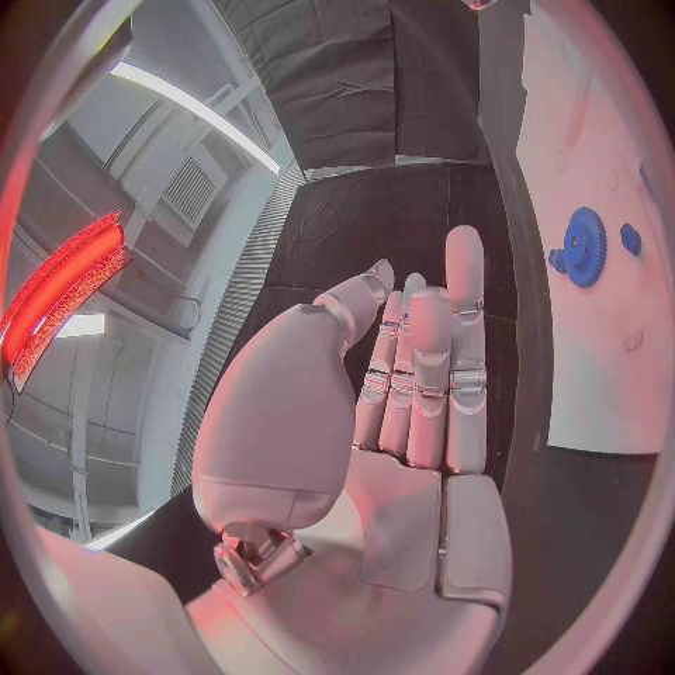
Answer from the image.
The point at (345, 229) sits 1.00 m from the camera.
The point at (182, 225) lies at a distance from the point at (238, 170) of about 0.85 m.
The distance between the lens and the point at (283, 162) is 1.79 m.
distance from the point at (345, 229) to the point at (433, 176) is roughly 0.61 m
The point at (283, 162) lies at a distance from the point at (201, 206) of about 1.00 m.
